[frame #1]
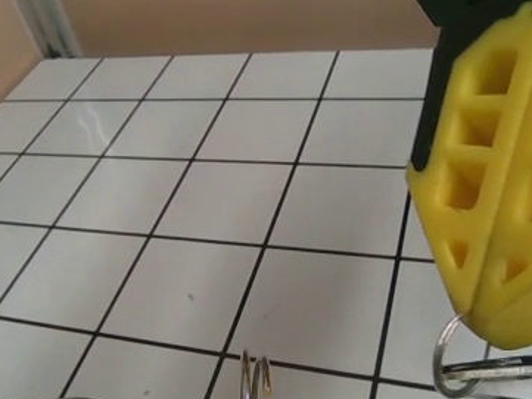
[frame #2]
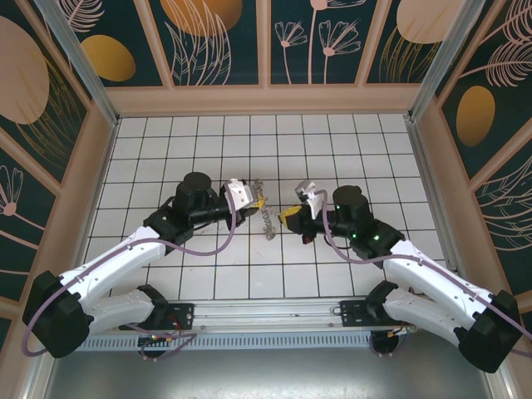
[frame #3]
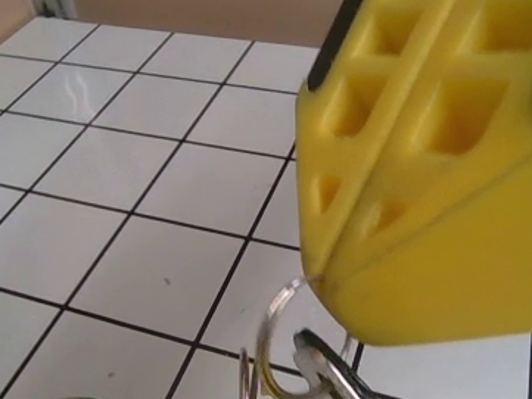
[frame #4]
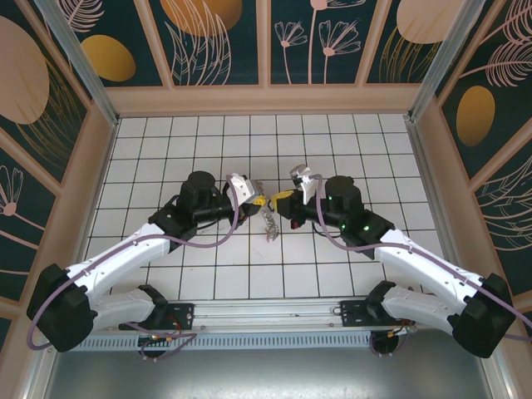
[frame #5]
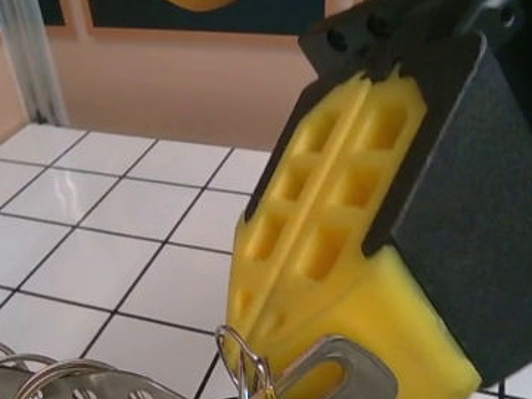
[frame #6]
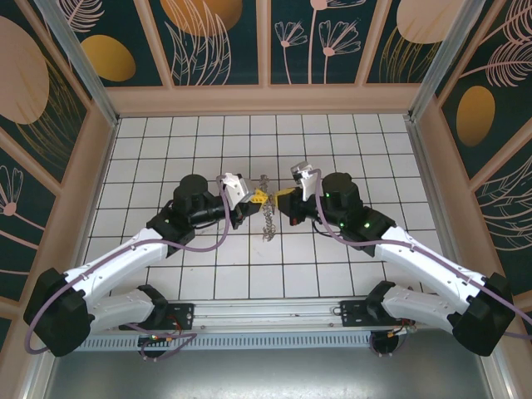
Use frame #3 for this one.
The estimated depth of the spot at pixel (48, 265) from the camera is 16.6 inches.
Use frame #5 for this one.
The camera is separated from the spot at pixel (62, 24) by 31.0 inches.
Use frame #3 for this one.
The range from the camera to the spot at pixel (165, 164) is 20.0 inches.
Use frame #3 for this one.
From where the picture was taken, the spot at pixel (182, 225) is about 17.7 inches away.
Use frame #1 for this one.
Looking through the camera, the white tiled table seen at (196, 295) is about 16.6 inches away.
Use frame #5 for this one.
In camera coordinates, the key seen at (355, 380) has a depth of 3.8 inches.
